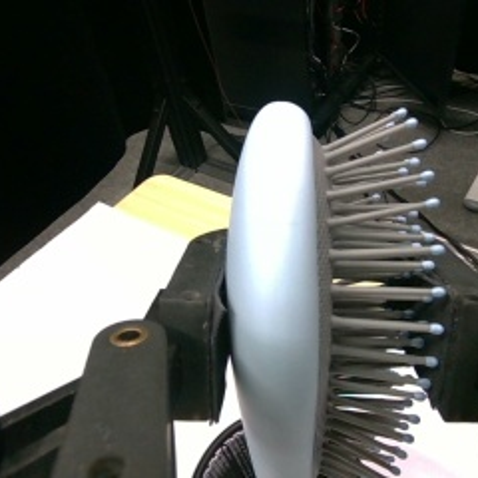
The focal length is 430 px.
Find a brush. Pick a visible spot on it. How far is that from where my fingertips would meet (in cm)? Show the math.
Where the fingertips would meet: pixel (307, 271), depth ≈ 11.2 cm
Brush: pixel (347, 301), depth ≈ 8.9 cm
Ahead = object depth - fingertip depth = 8.9 - 11.2 = -2.3 cm
Right of the fingertips ≈ 0.6 cm
Down from the fingertips ≈ 0.5 cm
Straight-line distance = √(ahead² + right² + down²) = √((-2.3)² + 0.6² + 0.5²) = 2.4 cm
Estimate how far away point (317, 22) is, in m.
1.583
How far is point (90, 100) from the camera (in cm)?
133.2
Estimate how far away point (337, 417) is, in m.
0.091
